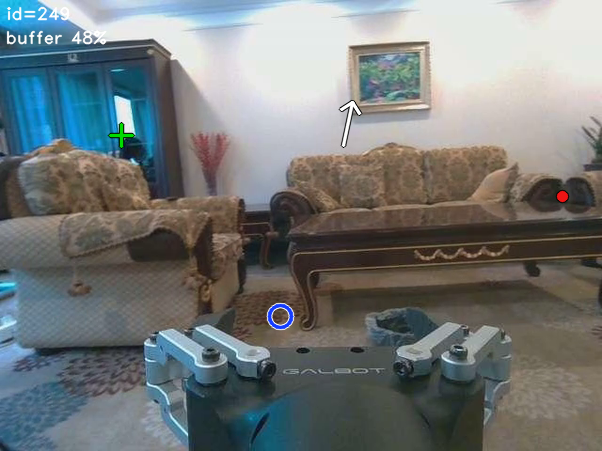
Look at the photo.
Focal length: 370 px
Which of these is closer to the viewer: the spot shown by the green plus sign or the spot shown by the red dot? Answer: spot shown by the red dot
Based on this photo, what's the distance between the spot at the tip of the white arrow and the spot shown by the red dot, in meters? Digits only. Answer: 2.04
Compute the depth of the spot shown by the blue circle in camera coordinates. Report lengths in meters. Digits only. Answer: 2.13
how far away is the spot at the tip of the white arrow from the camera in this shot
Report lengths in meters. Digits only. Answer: 3.74
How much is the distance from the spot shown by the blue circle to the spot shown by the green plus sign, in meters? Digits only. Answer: 2.55
